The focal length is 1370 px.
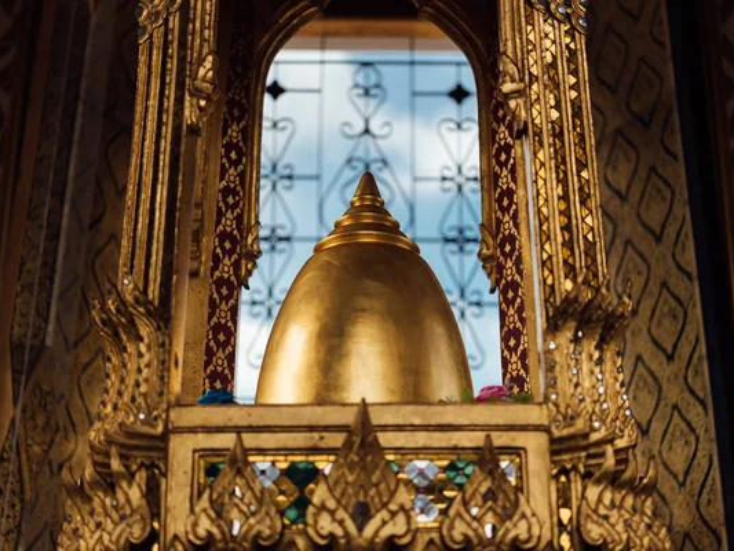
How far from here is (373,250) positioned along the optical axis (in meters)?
2.88

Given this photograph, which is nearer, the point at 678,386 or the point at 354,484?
the point at 354,484

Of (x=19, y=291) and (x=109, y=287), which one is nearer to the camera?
(x=109, y=287)

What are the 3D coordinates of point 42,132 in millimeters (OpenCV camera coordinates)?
(-922, -404, 3875)

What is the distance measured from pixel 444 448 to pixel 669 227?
5.62ft

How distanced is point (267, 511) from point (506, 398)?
543mm

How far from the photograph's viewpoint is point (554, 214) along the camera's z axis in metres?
2.39

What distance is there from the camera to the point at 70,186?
390 centimetres

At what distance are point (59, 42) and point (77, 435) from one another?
1.21 metres

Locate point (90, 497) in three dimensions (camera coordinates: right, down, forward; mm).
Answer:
(-442, 356, 2184)

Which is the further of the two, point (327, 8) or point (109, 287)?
point (327, 8)

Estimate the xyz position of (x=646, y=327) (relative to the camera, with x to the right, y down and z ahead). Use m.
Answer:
(0.74, 0.14, 3.63)

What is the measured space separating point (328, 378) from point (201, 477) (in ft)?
1.72

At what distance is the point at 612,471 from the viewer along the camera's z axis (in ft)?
7.00

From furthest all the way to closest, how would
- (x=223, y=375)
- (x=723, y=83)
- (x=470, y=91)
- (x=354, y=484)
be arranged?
(x=470, y=91), (x=723, y=83), (x=223, y=375), (x=354, y=484)

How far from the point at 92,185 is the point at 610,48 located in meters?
1.56

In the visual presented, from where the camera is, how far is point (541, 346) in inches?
90.1

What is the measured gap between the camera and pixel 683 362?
3494 mm

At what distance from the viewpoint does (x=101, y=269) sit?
12.5 ft

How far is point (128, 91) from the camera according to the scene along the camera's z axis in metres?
4.04

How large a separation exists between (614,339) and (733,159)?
153 cm

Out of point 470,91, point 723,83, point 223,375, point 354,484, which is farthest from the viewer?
point 470,91

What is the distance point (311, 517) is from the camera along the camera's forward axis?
2.05 m
